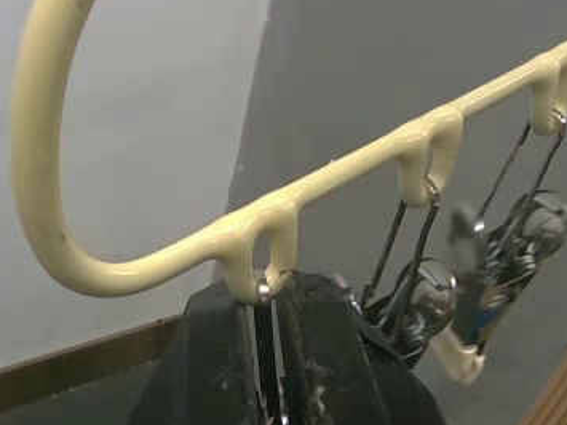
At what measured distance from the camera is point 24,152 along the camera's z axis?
0.214ft

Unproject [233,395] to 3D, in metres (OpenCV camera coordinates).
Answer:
(-0.005, 0.020, 0.068)

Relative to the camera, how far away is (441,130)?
113 mm

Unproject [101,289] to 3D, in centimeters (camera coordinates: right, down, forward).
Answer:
(-2.3, 1.0, 7.7)

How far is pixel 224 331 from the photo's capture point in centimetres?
7.8

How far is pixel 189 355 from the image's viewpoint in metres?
0.073

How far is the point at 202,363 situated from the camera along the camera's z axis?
7.2cm

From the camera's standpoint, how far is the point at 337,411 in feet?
0.215

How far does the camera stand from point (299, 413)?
68 millimetres

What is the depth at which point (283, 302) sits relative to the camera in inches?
3.34

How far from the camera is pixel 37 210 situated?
0.068 m

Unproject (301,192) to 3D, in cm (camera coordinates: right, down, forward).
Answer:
(0.3, -0.3, 9.6)
